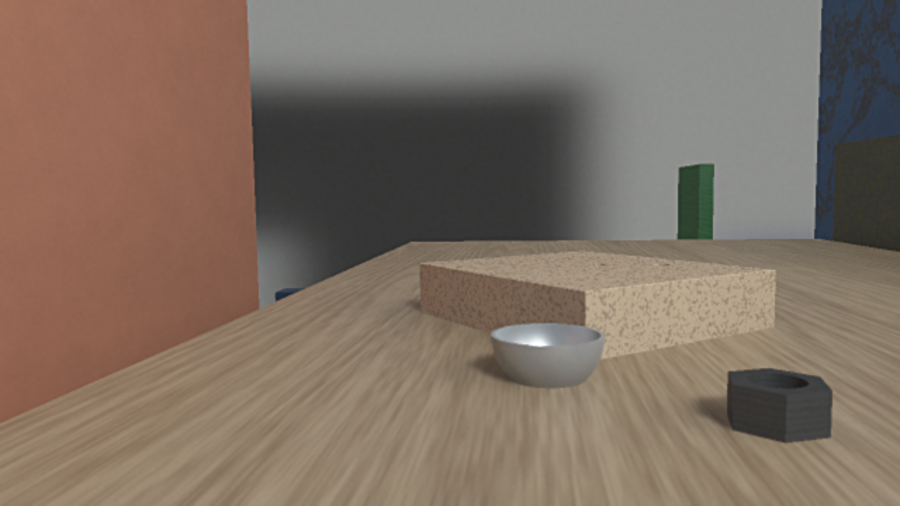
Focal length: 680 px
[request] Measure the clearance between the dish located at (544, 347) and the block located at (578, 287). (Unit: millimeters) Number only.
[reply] 10
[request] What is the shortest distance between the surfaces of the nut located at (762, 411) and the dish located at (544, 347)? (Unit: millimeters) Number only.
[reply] 57
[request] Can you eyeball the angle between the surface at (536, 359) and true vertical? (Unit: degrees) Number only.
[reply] 11
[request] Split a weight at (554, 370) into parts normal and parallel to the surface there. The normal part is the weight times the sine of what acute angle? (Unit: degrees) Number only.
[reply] 22
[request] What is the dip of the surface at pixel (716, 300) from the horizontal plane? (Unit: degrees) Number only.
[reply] 90
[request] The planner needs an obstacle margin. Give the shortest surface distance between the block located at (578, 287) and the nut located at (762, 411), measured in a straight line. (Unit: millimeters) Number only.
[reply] 92
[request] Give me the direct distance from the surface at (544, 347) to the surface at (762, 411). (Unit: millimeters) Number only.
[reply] 89
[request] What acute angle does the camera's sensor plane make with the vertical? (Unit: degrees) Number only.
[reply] 5
